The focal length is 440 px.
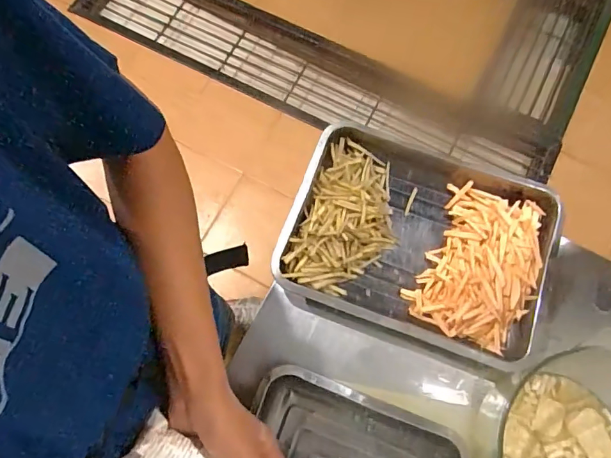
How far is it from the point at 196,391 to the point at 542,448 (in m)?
0.407

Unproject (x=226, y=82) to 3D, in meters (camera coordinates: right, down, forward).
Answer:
(-0.278, -0.515, 1.558)

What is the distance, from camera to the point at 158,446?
38.7 cm

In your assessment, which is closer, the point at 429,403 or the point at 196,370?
the point at 196,370

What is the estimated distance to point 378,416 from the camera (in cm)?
54.6

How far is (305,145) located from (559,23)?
116.0 centimetres

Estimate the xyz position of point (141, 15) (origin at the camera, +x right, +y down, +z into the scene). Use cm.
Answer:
(-61.8, -80.3, 167.0)

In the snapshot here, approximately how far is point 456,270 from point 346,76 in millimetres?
1209

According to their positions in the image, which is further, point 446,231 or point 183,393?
point 446,231

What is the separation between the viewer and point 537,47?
1787 mm

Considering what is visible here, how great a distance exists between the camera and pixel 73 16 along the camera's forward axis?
1650 mm

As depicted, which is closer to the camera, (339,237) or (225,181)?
(339,237)

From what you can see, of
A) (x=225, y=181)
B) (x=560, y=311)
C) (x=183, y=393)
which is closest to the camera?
(x=183, y=393)

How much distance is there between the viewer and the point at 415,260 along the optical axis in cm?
62.0

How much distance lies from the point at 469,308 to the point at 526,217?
0.155 metres

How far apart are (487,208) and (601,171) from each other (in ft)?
4.563

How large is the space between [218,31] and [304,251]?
1365 mm

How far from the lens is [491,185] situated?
0.625 metres

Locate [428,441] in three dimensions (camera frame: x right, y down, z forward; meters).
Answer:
(0.147, 0.254, 0.530)

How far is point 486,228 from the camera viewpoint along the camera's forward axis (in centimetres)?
60.2

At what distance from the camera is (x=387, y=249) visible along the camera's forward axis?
62.3 cm

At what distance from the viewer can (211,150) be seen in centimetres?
157.5

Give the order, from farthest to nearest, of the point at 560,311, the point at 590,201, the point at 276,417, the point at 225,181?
the point at 590,201 > the point at 225,181 > the point at 560,311 > the point at 276,417
